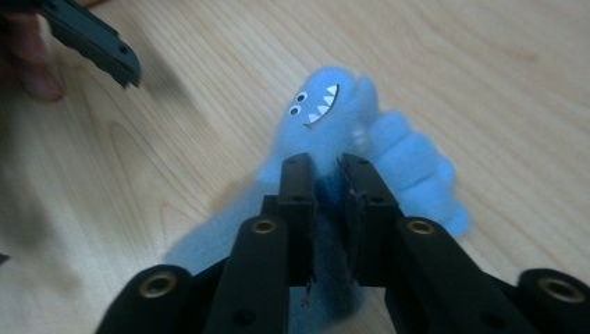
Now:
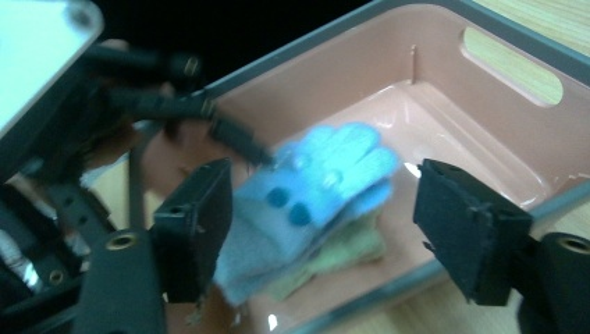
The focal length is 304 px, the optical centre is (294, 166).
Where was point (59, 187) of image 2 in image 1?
out of view
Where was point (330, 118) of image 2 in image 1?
out of view
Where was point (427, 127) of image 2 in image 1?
out of view
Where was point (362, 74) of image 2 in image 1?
out of view
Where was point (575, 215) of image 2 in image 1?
out of view
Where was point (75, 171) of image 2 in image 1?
moved
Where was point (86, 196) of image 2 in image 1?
moved
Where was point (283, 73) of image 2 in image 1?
out of view
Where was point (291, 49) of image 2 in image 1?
out of view
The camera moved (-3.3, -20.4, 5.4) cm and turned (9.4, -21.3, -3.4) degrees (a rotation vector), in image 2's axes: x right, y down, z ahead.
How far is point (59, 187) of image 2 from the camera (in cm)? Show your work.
Same point in image 1: out of view, so can't triangulate
Estimated depth: about 13.2 cm
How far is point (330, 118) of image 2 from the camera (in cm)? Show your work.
Same point in image 1: out of view, so can't triangulate
Estimated depth: about 29.7 cm
